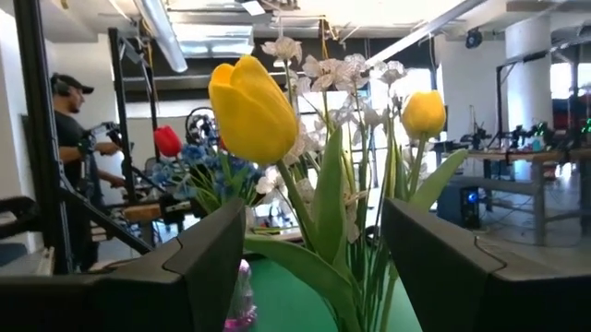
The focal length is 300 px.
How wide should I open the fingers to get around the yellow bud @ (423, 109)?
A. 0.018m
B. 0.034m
B
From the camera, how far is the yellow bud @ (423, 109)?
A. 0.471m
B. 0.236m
B
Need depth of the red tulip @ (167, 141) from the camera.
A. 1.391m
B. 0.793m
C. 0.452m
C
